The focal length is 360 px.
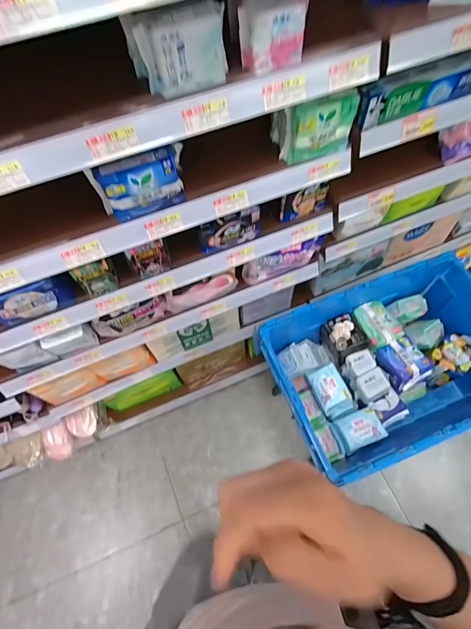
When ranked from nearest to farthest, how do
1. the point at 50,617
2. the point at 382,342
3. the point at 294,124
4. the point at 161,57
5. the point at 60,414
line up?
the point at 161,57
the point at 294,124
the point at 382,342
the point at 60,414
the point at 50,617

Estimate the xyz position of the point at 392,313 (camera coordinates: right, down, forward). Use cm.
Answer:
(45.3, -0.2, 103.1)

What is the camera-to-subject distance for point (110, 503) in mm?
1491

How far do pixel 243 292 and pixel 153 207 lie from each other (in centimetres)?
41.9

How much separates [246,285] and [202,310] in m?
0.137

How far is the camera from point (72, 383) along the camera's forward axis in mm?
1053

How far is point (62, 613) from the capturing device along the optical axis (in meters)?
1.289

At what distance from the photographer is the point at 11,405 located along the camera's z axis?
1.000 metres

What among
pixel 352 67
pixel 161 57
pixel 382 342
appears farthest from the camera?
pixel 382 342

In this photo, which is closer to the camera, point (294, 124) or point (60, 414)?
point (294, 124)

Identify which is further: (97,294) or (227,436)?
(227,436)

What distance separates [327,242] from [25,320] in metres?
0.741

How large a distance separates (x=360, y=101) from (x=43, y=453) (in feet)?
4.782

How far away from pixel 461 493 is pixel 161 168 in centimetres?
156.5

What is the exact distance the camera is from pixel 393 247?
1201 mm

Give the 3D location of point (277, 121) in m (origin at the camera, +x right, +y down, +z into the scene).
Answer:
(0.075, -0.344, 0.652)

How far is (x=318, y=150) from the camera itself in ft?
2.146

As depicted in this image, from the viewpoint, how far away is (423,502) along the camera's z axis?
1359 millimetres

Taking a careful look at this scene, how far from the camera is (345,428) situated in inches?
36.99

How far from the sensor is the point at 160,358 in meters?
1.158

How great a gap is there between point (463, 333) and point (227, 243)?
2.440 feet

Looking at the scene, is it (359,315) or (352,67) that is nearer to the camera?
(352,67)

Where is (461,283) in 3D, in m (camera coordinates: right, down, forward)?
(0.628, -0.086, 0.990)
